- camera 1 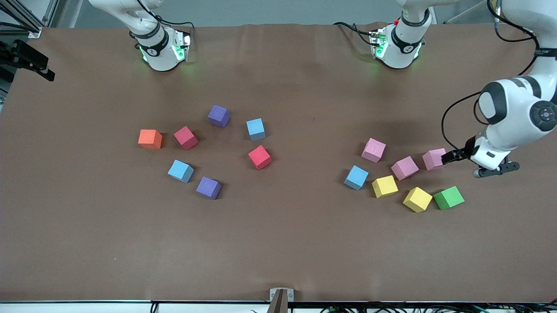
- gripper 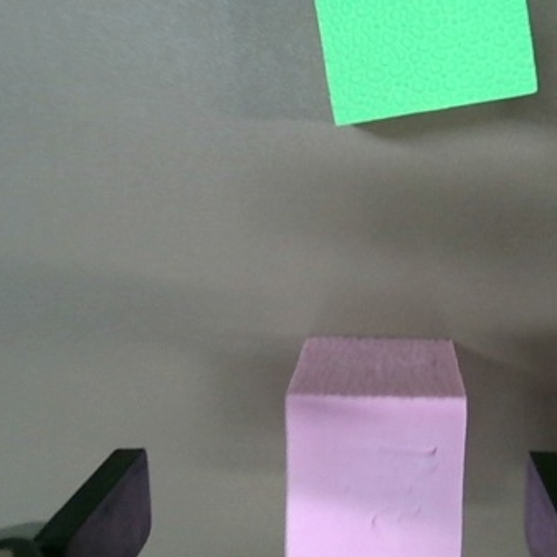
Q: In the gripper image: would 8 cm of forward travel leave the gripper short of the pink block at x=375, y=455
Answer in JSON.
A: {"estimate": false}
